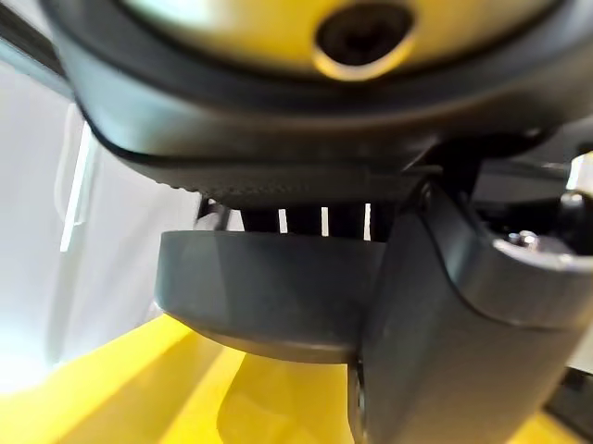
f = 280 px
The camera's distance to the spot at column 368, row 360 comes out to 8.3 cm.
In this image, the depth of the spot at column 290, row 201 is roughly 8.3 cm.
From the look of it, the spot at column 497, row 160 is 5.5 cm from the camera.
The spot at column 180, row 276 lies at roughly 11.0 cm from the camera.
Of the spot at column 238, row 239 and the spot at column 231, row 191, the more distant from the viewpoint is the spot at column 238, row 239.
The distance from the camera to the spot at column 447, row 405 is 6.5 cm.
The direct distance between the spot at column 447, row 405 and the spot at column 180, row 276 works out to 9.8 cm.
